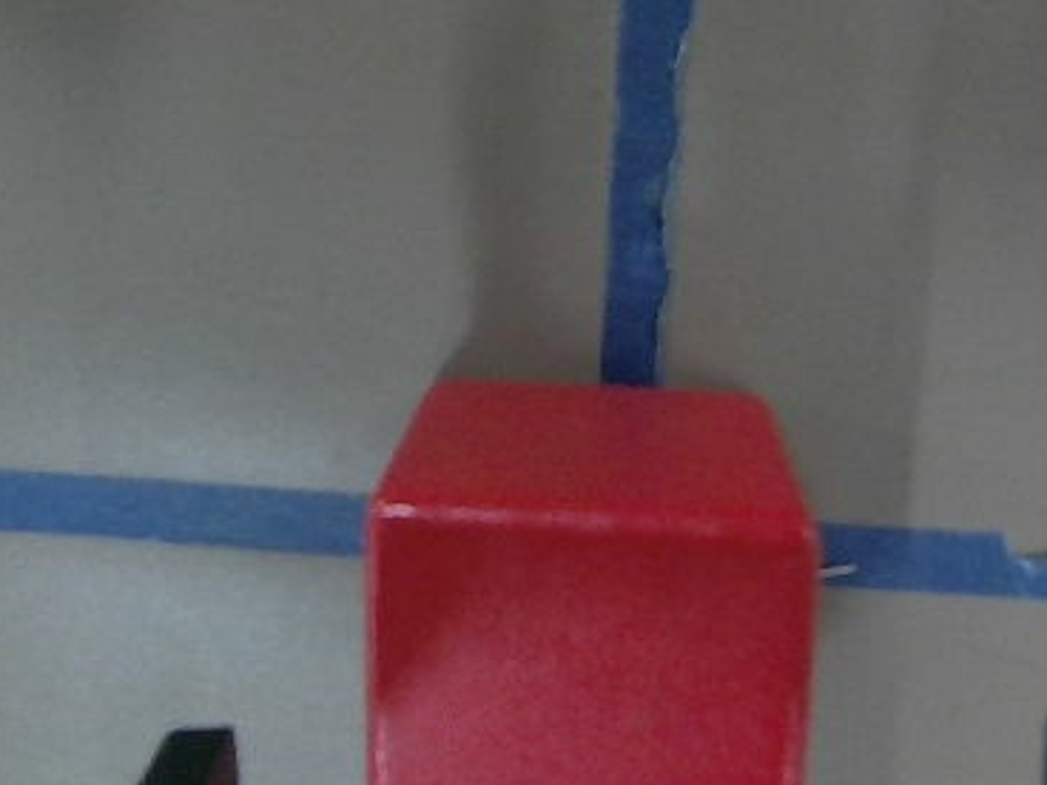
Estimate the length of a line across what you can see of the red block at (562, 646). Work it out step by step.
Actual size ≈ 5.0 cm
Endpoints: (367, 636), (810, 659)
Apparent size = √((810 − 367)² + (659 − 636)²) = 444 px
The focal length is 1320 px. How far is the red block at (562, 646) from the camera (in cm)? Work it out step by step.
Distance = focal length × actual size ÷ apparent size = 1320 × 5.0 ÷ 444 = 14.9 cm
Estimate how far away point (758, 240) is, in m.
0.186
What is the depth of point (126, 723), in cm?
20.8
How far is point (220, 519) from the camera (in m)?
0.200
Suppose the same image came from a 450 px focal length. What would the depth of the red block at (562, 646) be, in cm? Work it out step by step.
Distance = focal length × actual size ÷ apparent size = 450 × 5.0 ÷ 444 = 5.1 cm
